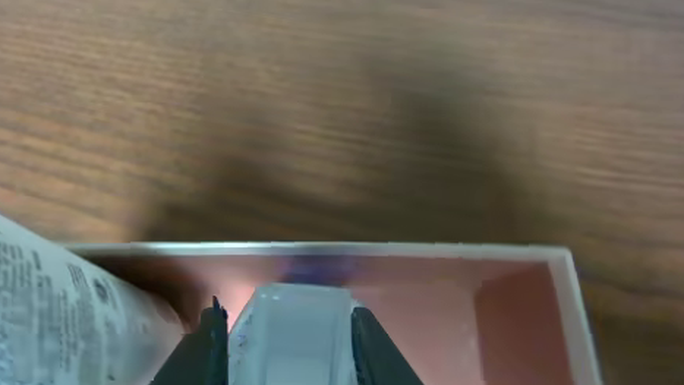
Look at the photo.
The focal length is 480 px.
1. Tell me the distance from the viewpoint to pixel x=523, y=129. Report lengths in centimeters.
28.9 centimeters
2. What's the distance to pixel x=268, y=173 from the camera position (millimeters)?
264 millimeters
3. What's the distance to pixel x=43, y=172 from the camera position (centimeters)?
25.0 centimeters
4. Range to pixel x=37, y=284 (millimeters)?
96 millimeters
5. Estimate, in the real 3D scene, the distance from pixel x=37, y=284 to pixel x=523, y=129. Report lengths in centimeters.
26.4 centimeters
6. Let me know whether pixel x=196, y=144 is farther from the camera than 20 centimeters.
yes
